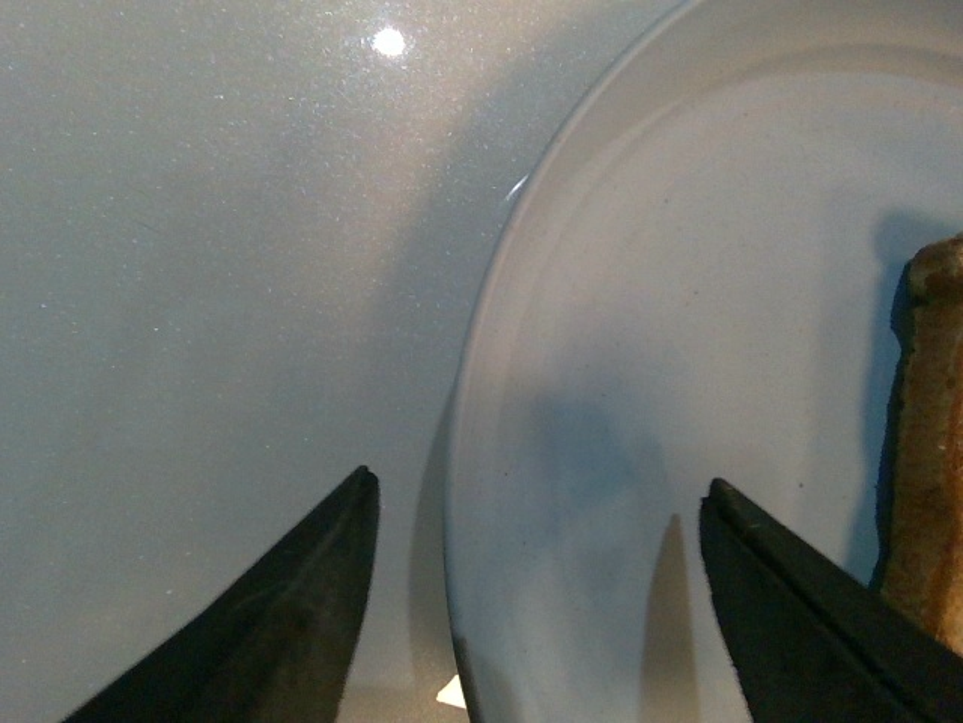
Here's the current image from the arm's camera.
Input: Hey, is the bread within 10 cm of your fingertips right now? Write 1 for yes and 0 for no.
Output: 1
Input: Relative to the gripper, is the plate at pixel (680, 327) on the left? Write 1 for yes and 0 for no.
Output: 0
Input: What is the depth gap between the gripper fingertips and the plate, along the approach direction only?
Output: That'd be 2.4 cm.
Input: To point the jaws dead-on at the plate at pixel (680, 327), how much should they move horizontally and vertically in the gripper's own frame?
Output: The gripper should go 2.9 cm right and 2.0 cm up.
